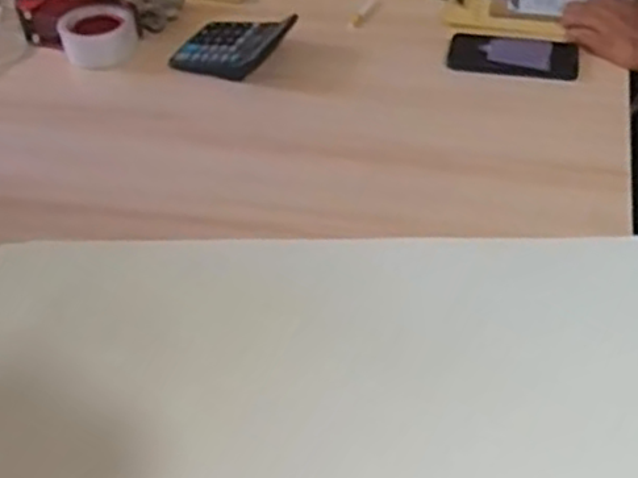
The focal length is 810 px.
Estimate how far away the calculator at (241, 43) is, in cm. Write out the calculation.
Edges: (169, 65), (297, 16)
Actual size across the view ≈ 17.8 cm
Size in the image = sqrt((297 - 169)^2 + (65 - 16)^2) = 137 px
Depth = focal length * actual size / size in the image = 810 * 17.8 / 137 = 105.2 cm
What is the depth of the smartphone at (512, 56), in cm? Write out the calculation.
Edges: (447, 50), (579, 63)
Actual size across the view ≈ 17.2 cm
Size in the image = sqrt((579 - 447)^2 + (63 - 50)^2) = 133 px
Depth = focal length * actual size / size in the image = 810 * 17.2 / 133 = 104.8 cm
